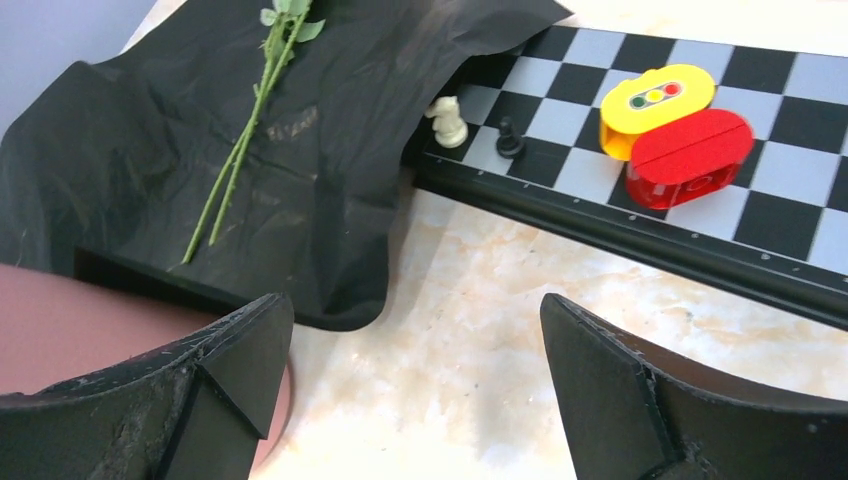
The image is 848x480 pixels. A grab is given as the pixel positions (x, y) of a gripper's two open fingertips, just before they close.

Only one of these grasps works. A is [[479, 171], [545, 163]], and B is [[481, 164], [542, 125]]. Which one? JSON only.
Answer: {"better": "B", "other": "misses"}

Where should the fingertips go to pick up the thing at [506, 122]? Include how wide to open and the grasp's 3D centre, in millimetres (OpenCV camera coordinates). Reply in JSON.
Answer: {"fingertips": [[473, 162], [548, 126]], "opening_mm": 58, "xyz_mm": [62, -70, 309]}

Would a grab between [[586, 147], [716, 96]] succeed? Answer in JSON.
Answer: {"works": true}

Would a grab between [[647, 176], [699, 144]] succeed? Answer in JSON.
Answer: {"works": false, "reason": "too_narrow"}

